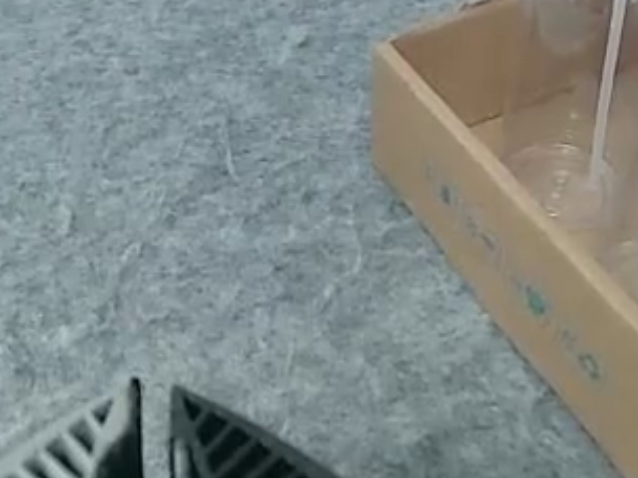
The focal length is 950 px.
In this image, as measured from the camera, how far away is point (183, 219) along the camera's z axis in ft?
1.131

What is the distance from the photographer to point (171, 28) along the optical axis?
430 millimetres

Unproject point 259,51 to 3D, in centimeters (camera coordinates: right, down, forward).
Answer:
(-2.6, -8.2, 41.5)

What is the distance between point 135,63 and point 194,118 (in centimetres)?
4.9

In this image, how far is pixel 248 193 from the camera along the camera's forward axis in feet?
1.160

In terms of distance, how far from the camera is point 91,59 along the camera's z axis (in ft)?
1.365

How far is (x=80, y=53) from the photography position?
41.9 cm

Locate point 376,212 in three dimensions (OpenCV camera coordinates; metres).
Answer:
(0.021, -0.009, 0.341)

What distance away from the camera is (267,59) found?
0.411 metres

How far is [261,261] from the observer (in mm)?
328

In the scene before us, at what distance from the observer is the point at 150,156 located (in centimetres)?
37.0

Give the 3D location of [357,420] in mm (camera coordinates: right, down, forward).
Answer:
(11, 53, 279)

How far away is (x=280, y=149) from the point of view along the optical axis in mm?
370
